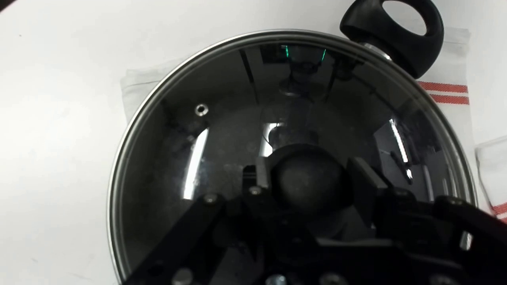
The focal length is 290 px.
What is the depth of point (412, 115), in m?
0.221
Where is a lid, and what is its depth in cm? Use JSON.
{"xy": [282, 88], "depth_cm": 22.9}
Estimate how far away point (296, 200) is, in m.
0.155
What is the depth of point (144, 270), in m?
0.083
